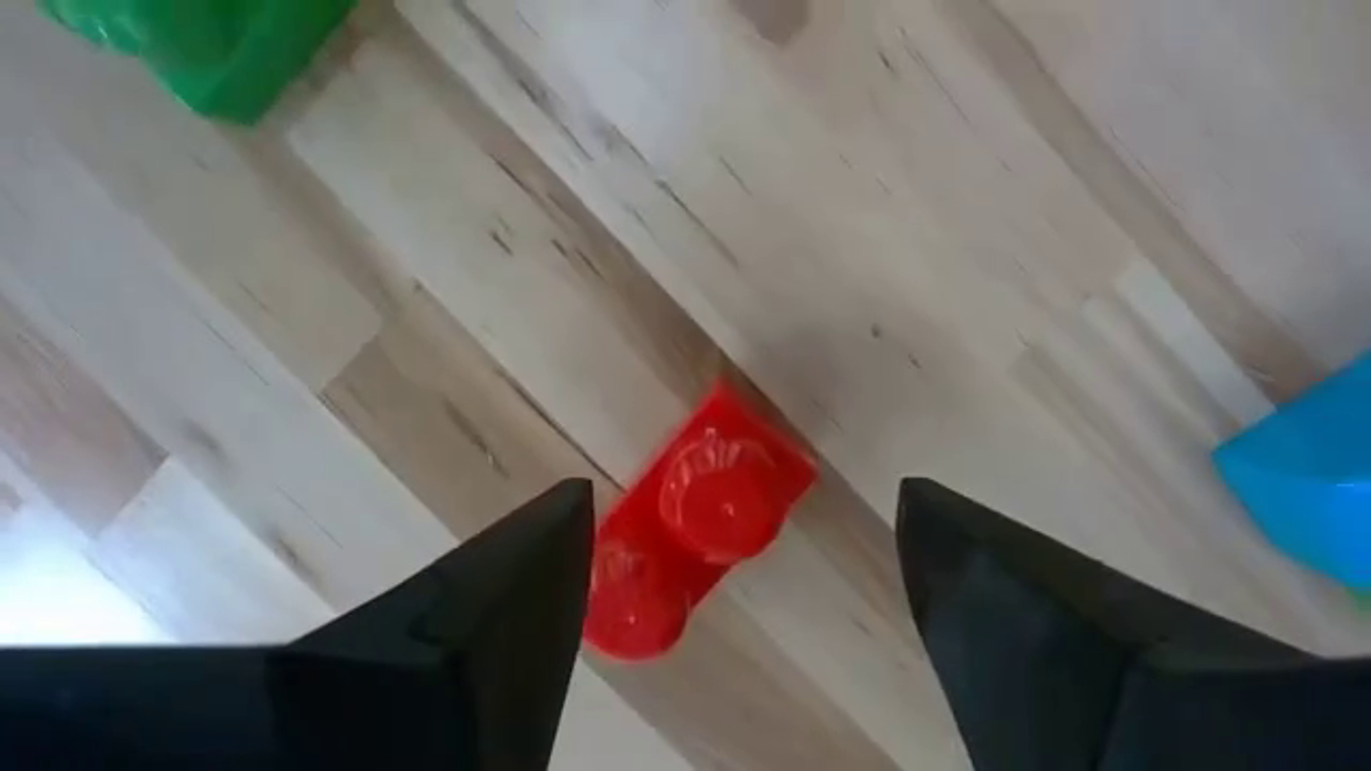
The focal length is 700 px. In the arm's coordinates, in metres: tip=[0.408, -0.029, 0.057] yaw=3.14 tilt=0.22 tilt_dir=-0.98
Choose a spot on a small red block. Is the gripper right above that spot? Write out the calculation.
Small red block: pixel (690, 521)
Going straight down, the gripper lands at: (760, 457)
Error right in the picture: about -0.014 m
Error up in the picture: about -0.012 m
Picture right, in the arm's axes = (cos(yaw), sin(yaw)) = (cos(3.14), sin(3.14)) = (-1.000, 0.002)
Picture up, in the arm's axes = (-sin(yaw), cos(yaw)) = (-0.002, -1.000)
Move = error right * picture right + error up * picture up = -0.014 * (-1.000, 0.002) + (-0.012) * (-0.002, -1.000) = (0.014, 0.012) m
Goal = tip + move = (0.408, -0.029) + (0.014, 0.012) = (0.422, -0.017) m
Distance to move = sqrt(0.014^2 + 0.012^2) = 0.018 m
Lined up (within 0.02 m)? 0.018 < 0.02, so yes
